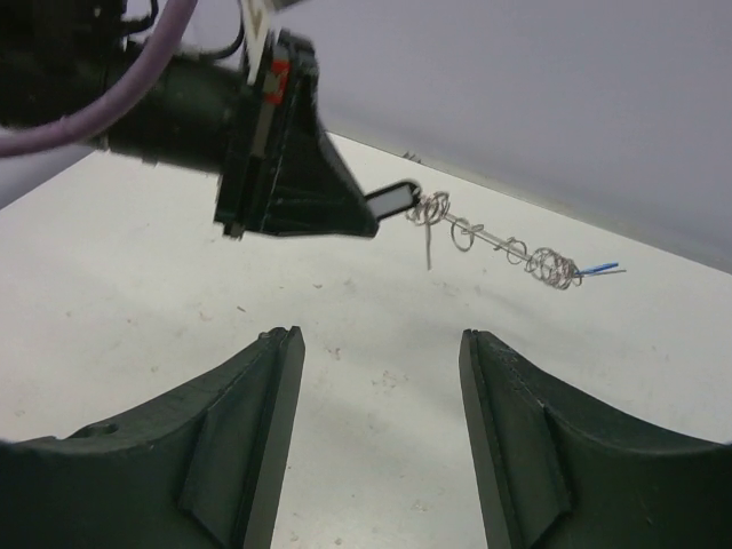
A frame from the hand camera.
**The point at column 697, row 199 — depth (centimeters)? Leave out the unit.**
62.4

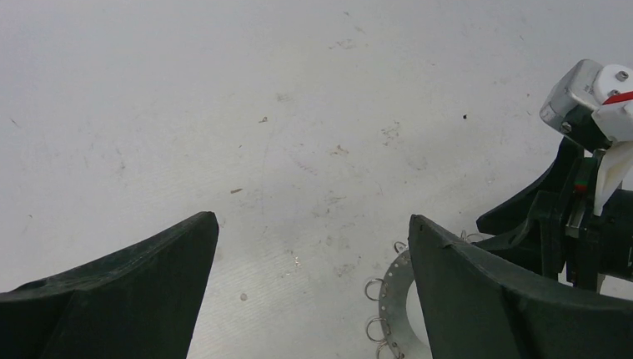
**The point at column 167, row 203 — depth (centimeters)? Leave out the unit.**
37.8

